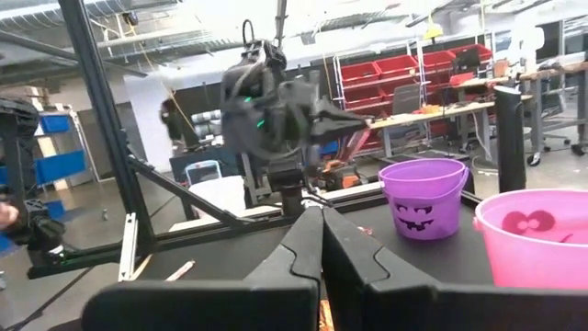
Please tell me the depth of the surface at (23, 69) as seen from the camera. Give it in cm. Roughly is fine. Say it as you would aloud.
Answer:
four hundred eighteen centimetres
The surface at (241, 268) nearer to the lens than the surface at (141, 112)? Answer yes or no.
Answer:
yes
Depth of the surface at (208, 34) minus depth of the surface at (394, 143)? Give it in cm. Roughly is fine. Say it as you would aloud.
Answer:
seventy-seven centimetres
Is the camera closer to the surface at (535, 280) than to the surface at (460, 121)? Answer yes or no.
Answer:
yes
